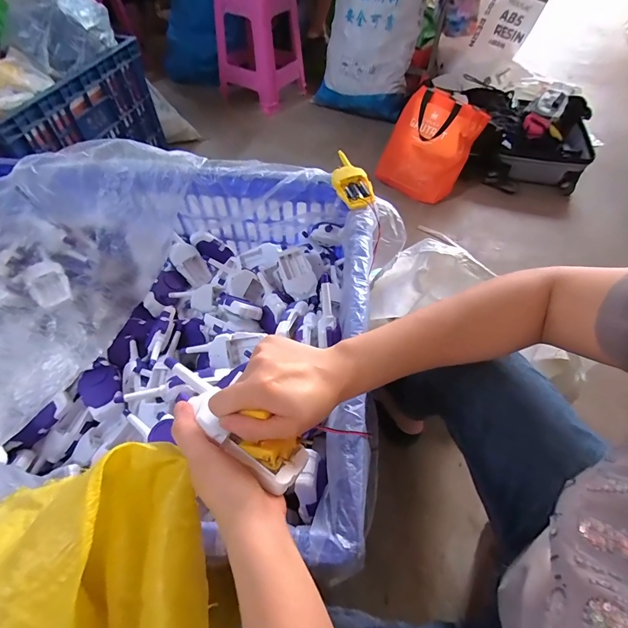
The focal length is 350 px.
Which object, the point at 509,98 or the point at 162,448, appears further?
the point at 509,98

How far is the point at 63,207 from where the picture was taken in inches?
27.74

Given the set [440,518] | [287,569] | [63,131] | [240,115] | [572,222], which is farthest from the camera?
[240,115]

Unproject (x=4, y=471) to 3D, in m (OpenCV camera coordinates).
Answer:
(-0.349, 0.178, 0.397)

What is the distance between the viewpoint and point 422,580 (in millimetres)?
640

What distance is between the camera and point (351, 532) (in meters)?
0.33

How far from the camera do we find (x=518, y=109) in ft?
4.86

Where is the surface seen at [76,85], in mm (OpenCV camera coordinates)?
(-688, -662, 1011)

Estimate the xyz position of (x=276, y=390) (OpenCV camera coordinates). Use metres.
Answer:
(-0.027, 0.057, 0.257)

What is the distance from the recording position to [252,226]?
771mm

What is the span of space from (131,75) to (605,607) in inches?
62.79

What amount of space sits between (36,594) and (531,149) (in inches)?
67.05

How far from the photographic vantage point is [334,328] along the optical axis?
0.50m

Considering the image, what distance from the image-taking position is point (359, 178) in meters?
0.64

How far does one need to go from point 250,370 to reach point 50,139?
110.4cm

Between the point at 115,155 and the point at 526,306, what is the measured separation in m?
0.77

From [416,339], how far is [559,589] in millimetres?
180

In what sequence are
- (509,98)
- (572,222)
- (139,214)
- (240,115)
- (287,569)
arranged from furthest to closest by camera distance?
(240,115) > (509,98) > (572,222) > (139,214) > (287,569)

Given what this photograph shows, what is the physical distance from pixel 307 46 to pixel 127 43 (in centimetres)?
112.8

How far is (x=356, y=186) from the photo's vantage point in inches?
24.90

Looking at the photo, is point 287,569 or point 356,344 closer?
point 287,569

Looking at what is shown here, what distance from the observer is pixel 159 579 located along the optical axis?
23.5 cm

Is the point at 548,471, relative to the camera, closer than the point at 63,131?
Yes
